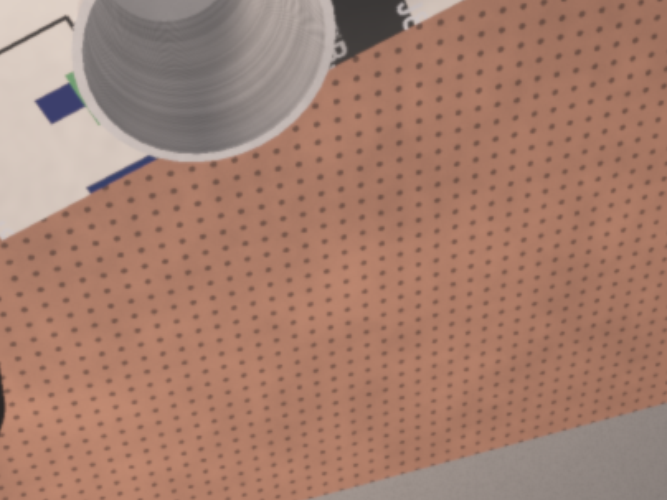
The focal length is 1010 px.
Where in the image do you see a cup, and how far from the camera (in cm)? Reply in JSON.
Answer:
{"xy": [195, 23], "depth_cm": 36.3}

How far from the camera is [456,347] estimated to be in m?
0.544

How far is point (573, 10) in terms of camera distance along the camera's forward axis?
1.417ft

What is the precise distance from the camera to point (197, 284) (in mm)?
464

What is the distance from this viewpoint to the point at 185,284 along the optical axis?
1.516ft

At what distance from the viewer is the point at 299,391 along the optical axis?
529 millimetres

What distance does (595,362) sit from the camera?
1.923 feet

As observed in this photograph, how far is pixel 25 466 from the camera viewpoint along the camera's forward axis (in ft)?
1.653

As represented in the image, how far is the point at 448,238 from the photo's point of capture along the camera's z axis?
1.617ft
